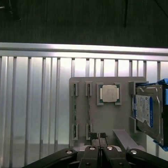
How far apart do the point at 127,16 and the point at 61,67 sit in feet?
3.750

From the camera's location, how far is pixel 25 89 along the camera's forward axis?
381mm

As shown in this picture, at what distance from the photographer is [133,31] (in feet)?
4.069

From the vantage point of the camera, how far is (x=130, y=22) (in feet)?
4.090

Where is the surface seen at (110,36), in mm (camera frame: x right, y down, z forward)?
(236, -432, 1237)

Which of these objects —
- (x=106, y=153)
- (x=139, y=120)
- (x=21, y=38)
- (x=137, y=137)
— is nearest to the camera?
(x=106, y=153)

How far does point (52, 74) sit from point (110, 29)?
40.62 inches

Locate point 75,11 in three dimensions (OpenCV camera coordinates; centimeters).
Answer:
(-7.4, -65.9, 125.6)

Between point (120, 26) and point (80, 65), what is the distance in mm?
1042

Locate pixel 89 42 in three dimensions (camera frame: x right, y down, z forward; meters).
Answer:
(0.053, -0.370, 1.234)

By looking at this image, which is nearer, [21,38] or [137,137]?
[137,137]

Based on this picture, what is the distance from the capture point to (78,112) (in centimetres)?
36.7

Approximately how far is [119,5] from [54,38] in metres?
0.669

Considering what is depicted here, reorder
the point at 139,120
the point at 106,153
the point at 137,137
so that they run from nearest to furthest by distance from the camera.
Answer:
the point at 106,153 < the point at 139,120 < the point at 137,137

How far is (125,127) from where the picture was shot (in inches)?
14.28

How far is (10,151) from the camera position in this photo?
37.5cm

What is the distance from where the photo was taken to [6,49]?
1.278ft

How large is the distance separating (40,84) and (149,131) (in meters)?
0.288

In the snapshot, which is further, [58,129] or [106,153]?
[58,129]

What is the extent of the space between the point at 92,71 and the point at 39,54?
0.503 ft

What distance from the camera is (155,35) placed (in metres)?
1.238

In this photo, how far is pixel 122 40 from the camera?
4.048 ft
